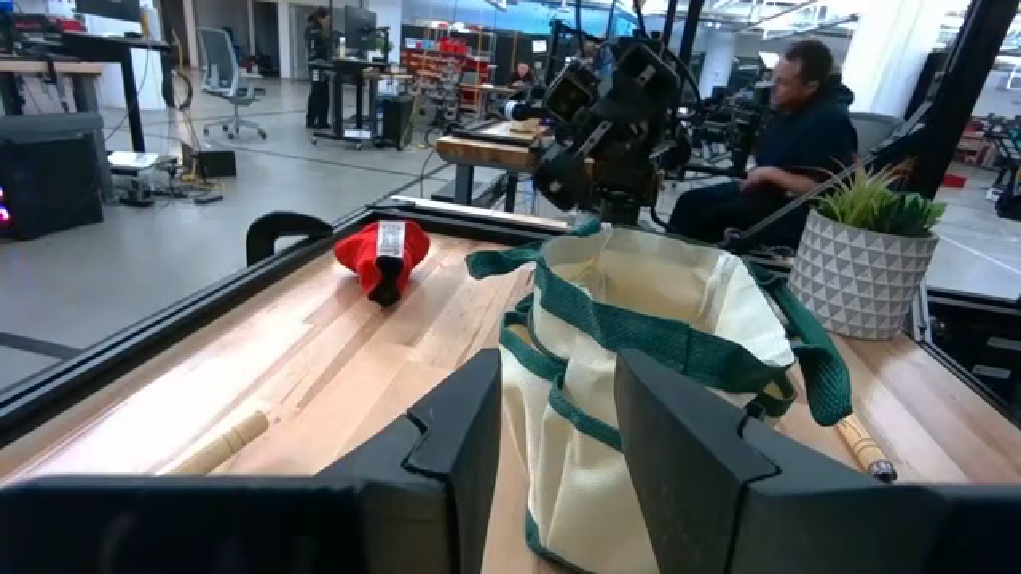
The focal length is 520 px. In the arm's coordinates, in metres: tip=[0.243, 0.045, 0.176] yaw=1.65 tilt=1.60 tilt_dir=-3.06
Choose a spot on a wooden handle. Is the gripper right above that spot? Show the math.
Wooden handle: at (870, 456)
Where the gripper would land: below the image
Offset right in the image ≈ 0.270 m
Offset up in the image ≈ 0.223 m
Image right, in the arm's axes = (cos(yaw), sin(yaw)) = (cos(1.65), sin(1.65)) = (-0.079, 0.997)
Image up, in the arm's axes = (-sin(yaw), cos(yaw)) = (-0.997, -0.079)
Move = offset right · image right + offset up · image up = 0.270 · (-0.079, 0.997) + 0.223 · (-0.997, -0.079) = (-0.244, 0.252) m
New position = tip + move = (0.243, 0.045) + (-0.244, 0.252) = (-0.001, 0.297) m
Length of the move = √((-0.244)² + 0.252²) = 0.351 m
Lined up (within 0.02 m)? 0.351 ≥ 0.02, so no
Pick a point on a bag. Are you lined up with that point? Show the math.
Bag: at (650, 294)
Where the gripper would land: below the image
Offset right in the image ≈ 0.095 m
Offset up in the image ≈ 0.263 m
Image right, in the arm's axes = (cos(yaw), sin(yaw)) = (cos(1.65), sin(1.65)) = (-0.079, 0.997)
Image up, in the arm's axes = (-sin(yaw), cos(yaw)) = (-0.997, -0.079)
Move = offset right · image right + offset up · image up = 0.095 · (-0.079, 0.997) + 0.263 · (-0.997, -0.079) = (-0.270, 0.074) m
New position = tip + move = (0.243, 0.045) + (-0.270, 0.074) = (-0.027, 0.119) m
Length of the move = √((-0.270)² + 0.074²) = 0.280 m
Lined up (within 0.02 m)? 0.280 ≥ 0.02, so no
